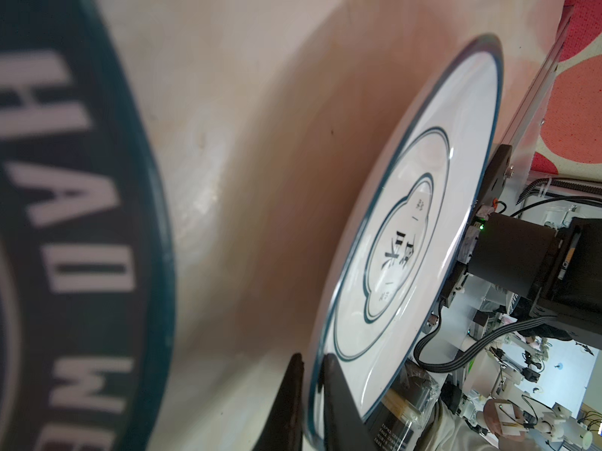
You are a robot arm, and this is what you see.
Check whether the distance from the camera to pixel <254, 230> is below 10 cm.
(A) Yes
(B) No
A
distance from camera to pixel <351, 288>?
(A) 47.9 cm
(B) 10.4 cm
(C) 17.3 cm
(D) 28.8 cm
B
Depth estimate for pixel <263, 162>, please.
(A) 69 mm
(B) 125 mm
A
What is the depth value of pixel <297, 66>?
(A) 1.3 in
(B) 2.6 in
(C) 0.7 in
B
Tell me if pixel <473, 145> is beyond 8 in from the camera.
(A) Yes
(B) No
B
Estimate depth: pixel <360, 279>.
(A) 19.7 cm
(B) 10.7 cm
B
